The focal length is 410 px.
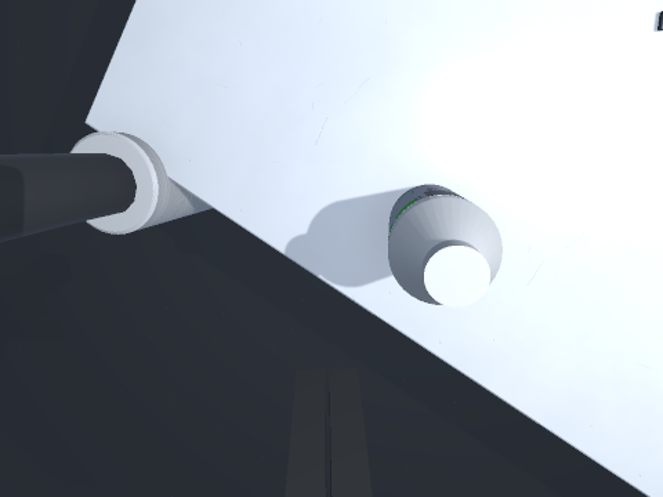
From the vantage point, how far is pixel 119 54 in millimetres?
346

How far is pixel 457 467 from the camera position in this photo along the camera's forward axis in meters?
1.350

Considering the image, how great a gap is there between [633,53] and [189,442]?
64.73 inches

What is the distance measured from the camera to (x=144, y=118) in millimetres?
356

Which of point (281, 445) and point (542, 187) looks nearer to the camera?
point (542, 187)

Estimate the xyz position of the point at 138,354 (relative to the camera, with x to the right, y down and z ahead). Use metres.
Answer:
(-0.685, 0.375, 1.434)

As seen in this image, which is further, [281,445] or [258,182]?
[281,445]

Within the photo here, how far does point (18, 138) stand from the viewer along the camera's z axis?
1316 millimetres

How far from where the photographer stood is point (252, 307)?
132.9cm

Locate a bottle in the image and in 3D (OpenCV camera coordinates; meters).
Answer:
(448, 260), at (0.054, 0.005, 0.188)

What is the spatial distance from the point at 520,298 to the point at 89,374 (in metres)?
1.610

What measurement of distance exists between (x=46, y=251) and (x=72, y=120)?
18.31 inches

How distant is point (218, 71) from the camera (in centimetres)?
33.7

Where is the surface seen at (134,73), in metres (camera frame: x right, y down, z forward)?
(-0.170, -0.151, 0.348)

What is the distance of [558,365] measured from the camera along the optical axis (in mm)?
351

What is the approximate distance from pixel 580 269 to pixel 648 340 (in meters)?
0.083

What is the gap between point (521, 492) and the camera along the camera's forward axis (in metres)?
1.337
